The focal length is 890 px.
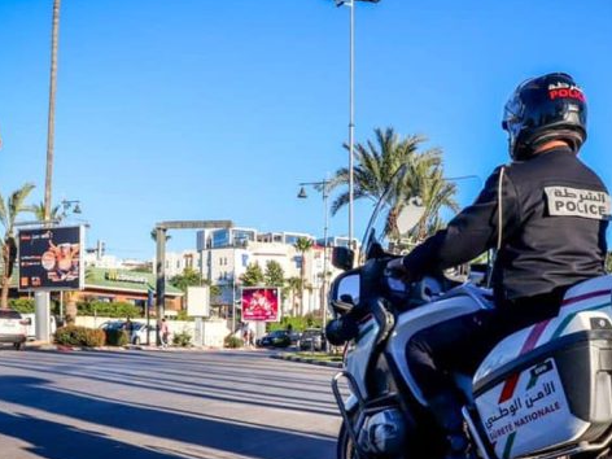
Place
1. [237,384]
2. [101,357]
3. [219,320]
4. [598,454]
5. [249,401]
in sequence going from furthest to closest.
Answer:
[219,320] → [101,357] → [237,384] → [249,401] → [598,454]

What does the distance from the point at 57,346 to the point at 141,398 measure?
97.7 feet

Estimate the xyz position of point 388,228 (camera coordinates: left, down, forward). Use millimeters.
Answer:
(-564, -4, 6092)

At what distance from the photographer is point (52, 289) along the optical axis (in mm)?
44295

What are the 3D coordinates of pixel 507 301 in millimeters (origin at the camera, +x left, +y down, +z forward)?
(-926, 330, 4052)

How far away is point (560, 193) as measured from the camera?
4047 mm

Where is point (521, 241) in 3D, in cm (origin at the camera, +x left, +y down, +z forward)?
(-99, 6, 405)

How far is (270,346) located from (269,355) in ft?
66.7

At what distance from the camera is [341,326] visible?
526 centimetres

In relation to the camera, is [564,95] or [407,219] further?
[407,219]

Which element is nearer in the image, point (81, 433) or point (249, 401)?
point (81, 433)

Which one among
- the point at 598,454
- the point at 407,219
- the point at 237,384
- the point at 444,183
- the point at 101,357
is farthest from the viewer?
the point at 444,183

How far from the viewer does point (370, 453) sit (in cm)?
460

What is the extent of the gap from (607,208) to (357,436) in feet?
5.94

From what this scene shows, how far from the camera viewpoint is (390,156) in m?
39.4

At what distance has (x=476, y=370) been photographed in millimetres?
4223

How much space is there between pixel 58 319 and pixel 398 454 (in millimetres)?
57049

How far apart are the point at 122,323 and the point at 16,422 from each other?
46.0 m

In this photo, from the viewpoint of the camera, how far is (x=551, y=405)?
3.53m

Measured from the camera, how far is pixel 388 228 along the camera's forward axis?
609 cm

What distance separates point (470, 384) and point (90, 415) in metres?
7.44

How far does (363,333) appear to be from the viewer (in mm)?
5076

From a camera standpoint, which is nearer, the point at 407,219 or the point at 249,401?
the point at 407,219
